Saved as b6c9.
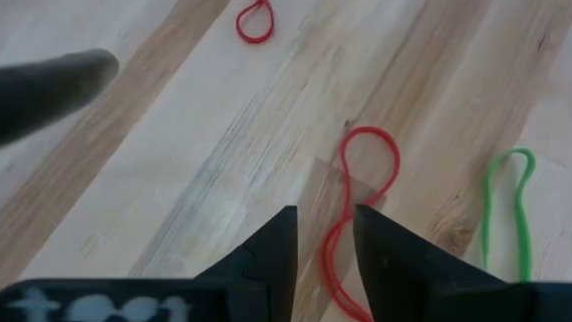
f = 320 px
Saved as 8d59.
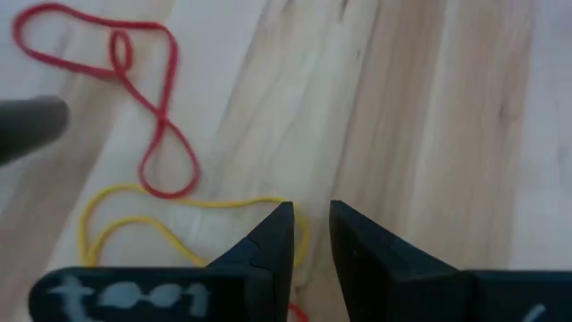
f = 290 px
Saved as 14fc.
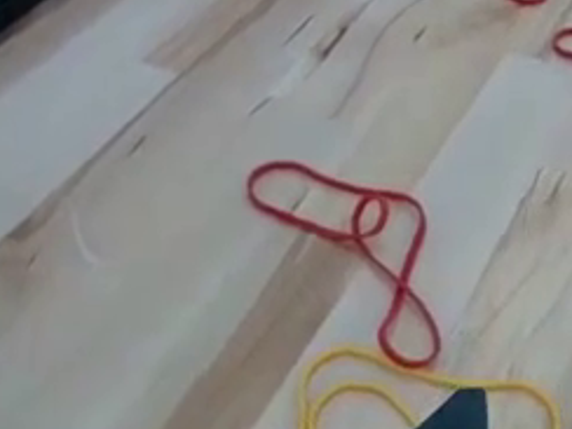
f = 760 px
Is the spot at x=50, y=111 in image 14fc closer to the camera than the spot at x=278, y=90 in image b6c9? no
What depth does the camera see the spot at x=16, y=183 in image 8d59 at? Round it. about 0.12 meters
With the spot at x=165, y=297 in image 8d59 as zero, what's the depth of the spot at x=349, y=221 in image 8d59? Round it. about 0.05 meters
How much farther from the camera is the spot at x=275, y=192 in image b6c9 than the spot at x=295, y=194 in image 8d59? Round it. 0.04 meters
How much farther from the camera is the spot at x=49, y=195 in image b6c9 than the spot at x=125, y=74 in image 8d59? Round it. 0.03 meters
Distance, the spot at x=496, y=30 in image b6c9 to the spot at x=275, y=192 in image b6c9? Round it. about 0.15 meters
